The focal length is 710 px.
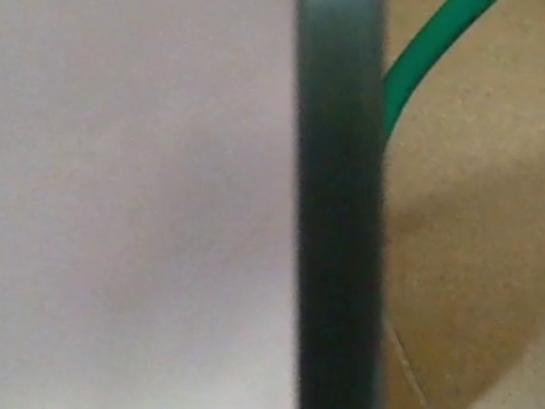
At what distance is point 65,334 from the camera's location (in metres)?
0.30

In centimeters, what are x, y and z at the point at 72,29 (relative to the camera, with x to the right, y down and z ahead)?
(-8.4, -7.3, 31.2)

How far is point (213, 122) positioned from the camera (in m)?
0.32

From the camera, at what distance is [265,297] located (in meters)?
0.31

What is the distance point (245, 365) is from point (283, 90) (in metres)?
0.12

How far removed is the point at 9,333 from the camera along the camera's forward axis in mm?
292

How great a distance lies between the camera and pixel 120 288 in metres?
0.30

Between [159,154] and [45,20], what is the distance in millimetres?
73

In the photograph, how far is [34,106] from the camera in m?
0.30

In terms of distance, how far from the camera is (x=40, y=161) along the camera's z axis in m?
0.30

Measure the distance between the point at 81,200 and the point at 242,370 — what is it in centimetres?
10.0

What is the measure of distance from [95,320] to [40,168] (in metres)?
0.07

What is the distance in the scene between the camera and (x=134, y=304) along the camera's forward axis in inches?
11.91

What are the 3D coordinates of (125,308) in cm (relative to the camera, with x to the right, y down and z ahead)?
(-6.2, 4.4, 30.1)
